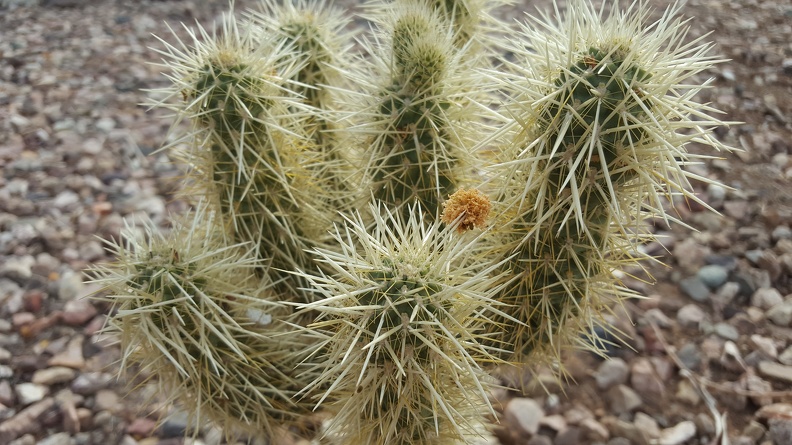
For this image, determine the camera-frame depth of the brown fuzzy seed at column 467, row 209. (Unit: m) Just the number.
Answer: 0.393
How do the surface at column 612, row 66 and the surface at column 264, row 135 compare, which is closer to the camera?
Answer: surface at column 612, row 66
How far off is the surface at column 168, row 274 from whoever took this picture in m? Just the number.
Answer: 0.416
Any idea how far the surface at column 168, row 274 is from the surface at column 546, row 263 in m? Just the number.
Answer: 0.172
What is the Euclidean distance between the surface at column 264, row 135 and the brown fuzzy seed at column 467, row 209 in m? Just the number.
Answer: 0.123
